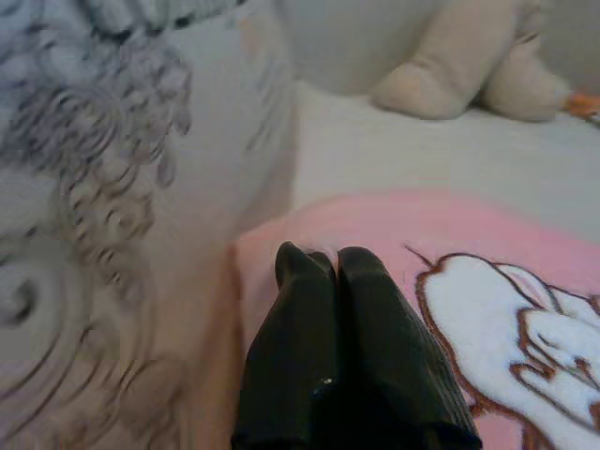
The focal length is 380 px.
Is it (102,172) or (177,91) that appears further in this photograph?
(177,91)

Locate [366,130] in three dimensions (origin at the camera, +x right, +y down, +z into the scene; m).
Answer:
(0.137, -0.206, 0.831)

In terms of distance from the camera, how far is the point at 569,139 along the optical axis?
898 millimetres

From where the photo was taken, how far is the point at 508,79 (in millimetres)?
937

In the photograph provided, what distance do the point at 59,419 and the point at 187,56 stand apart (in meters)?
0.246

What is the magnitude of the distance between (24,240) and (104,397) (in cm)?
7.9

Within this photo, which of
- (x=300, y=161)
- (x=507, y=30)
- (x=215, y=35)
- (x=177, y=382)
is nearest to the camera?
(x=177, y=382)

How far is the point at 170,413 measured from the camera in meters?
0.222

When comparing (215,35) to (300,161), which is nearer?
(215,35)

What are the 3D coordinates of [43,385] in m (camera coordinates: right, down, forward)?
(-0.094, 0.058, 0.139)

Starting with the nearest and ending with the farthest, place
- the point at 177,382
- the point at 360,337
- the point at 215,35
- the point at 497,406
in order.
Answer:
the point at 360,337 < the point at 497,406 < the point at 177,382 < the point at 215,35

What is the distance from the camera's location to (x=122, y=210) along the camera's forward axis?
20.0 cm

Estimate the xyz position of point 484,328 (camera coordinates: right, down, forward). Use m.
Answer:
(0.064, 0.036, 0.135)

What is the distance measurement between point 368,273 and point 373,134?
30.85 inches

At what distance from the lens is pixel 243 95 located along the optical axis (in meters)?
0.426

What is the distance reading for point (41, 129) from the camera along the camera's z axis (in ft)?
0.495

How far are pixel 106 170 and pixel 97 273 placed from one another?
5.1cm

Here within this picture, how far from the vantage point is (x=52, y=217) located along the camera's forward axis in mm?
153

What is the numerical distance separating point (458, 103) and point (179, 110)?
0.826m

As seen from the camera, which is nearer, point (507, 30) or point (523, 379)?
point (523, 379)

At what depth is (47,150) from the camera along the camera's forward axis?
0.153 meters

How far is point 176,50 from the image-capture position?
0.894 ft

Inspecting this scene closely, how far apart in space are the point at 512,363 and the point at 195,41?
1.000 ft
